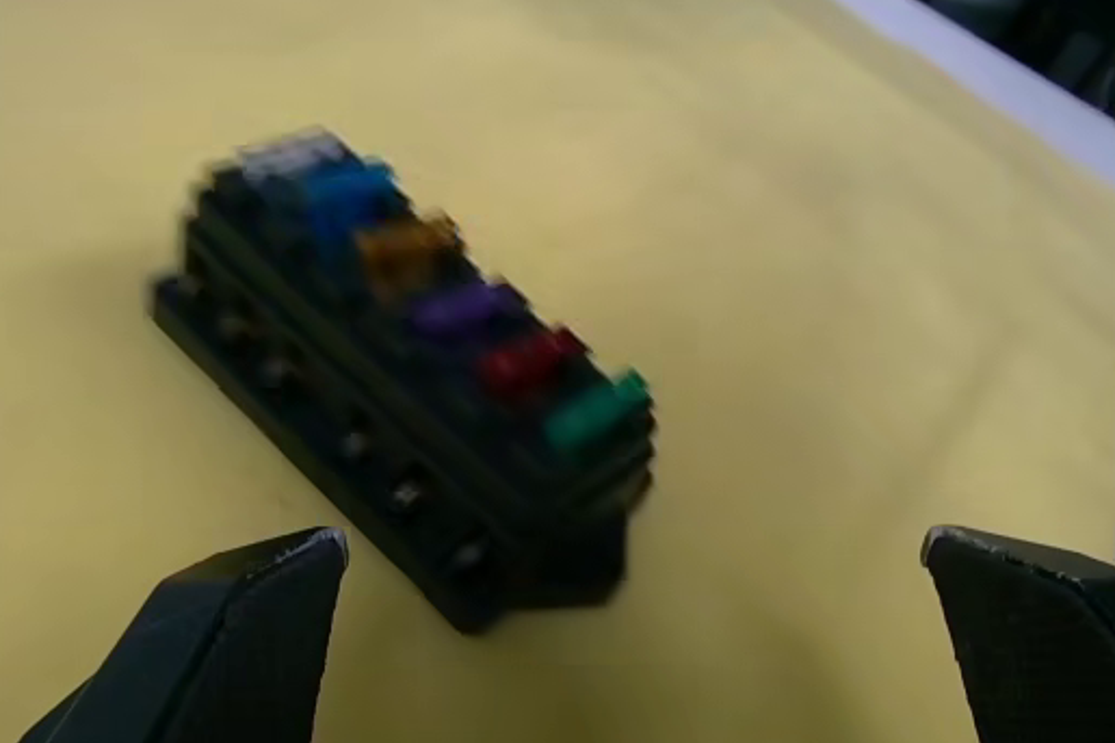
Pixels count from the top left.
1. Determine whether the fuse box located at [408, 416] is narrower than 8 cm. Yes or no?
yes
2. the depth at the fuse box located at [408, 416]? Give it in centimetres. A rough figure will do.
It's roughly 15 cm from the lens.
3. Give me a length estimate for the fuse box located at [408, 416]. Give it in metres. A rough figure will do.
around 0.11 m
